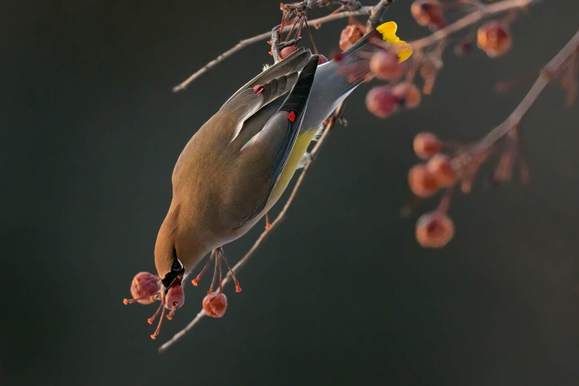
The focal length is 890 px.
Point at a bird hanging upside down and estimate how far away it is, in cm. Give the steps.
Position in the image: (252, 158)
Endpoints: (141, 302), (391, 21)
Apparent size = √((391 − 141)² + (302 − 21)²) = 376 px
Physical size ≈ 17.8 cm
Depth = focal length × physical size / apparent size = 890 × 17.8 / 376 = 42.1 cm
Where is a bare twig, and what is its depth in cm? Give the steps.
Position in the image: (265, 38)
Endpoints: (173, 88), (371, 6)
Apparent size = √((371 − 173)² + (88 − 6)²) = 214 px
Physical size ≈ 8.7 cm
Depth = focal length × physical size / apparent size = 890 × 8.7 / 214 = 36.2 cm
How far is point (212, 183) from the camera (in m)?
0.42
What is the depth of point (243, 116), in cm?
42.8
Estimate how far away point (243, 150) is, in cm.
42.4
